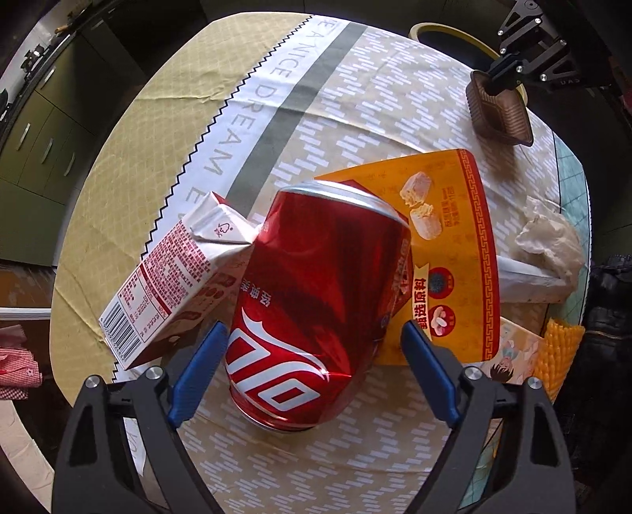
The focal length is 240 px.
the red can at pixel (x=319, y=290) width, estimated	7.1 centimetres
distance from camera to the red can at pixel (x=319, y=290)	9.7 centimetres
